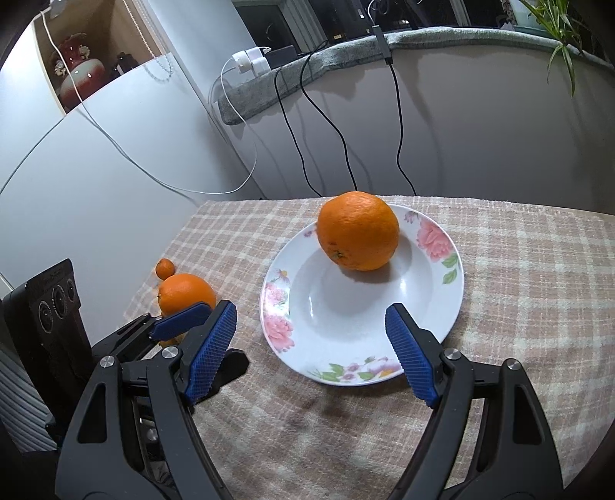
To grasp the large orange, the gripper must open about 71 millimeters.
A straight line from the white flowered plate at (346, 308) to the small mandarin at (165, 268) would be 331 millimeters long.
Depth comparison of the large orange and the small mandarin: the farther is the small mandarin.
